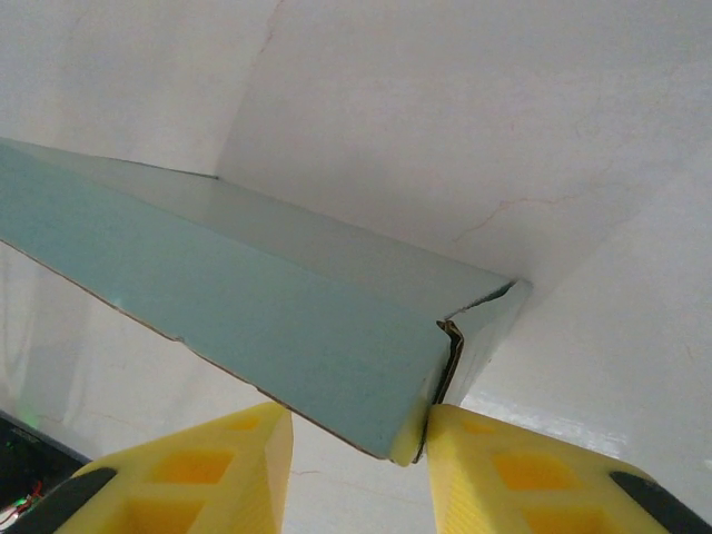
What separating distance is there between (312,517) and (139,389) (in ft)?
0.568

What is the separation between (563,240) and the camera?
0.632 feet

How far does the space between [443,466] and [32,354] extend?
18.86 inches

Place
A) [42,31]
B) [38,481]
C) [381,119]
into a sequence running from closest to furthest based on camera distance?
[381,119] → [42,31] → [38,481]

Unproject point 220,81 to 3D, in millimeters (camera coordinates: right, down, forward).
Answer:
(-82, -115, 269)

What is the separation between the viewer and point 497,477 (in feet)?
0.209

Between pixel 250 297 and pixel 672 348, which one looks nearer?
pixel 250 297

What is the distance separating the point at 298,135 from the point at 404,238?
0.086m

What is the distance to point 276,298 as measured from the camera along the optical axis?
0.094 m

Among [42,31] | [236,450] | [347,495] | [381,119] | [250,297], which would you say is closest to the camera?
[236,450]

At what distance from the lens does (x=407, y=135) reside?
0.219 metres

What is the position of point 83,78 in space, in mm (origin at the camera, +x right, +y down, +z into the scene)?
(-206, -144, 330)

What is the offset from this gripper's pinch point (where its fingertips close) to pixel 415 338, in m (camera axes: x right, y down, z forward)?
(0.010, -0.020, -0.011)

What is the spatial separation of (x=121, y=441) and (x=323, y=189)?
0.296 meters

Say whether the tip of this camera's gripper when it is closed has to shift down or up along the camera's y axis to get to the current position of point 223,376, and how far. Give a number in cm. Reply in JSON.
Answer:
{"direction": "down", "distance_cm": 4.3}

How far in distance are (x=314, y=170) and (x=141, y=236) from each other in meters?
0.146

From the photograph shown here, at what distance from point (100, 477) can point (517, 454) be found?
0.064 meters

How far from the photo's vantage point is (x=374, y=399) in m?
0.077

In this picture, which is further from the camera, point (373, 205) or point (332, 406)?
point (373, 205)

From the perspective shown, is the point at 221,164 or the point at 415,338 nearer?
the point at 415,338

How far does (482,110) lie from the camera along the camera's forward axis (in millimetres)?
201

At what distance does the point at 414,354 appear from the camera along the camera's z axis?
8.1 cm

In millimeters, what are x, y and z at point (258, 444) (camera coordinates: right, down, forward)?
(-16, 29, 72)

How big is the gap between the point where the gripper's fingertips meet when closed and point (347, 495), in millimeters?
205

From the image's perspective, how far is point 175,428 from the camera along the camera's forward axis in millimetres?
338

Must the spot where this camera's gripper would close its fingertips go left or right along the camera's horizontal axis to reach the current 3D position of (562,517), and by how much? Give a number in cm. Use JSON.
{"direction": "right", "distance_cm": 2.7}

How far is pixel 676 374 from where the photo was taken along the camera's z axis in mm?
180
